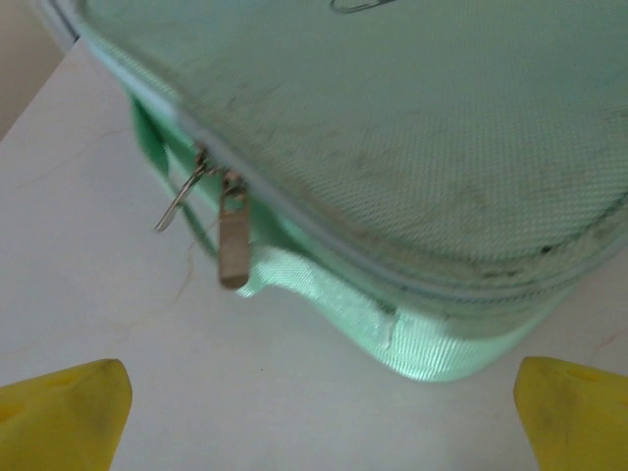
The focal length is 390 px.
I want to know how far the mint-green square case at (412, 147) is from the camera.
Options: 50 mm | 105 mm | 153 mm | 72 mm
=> 105 mm
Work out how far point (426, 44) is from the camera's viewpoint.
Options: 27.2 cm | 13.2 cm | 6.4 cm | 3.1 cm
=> 13.2 cm
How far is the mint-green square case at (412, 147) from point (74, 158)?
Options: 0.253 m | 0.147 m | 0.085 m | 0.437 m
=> 0.253 m
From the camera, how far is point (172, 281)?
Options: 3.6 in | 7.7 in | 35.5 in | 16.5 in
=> 7.7 in
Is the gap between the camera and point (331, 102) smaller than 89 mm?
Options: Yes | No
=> No
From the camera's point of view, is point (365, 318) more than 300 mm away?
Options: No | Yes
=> No
